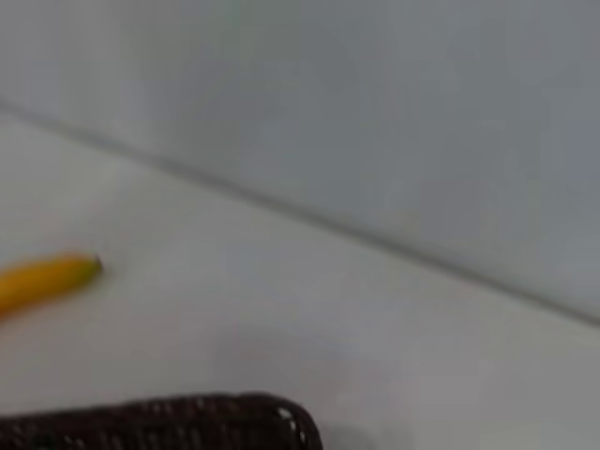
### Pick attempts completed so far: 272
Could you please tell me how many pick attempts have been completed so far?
272 pick attempts

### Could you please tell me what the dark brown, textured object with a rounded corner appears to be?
It looks like the edge of a dark brown woven basket or tray.

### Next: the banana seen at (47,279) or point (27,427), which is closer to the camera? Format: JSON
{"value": "point (27,427)"}

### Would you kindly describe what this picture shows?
A blurry view of a pale surface crossed by a thin grey diagonal line, with the tip of a yellow-orange, banana-like object at the left and part of a dark brown woven-looking object at the bottom.

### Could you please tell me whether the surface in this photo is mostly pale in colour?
Yes, it is.

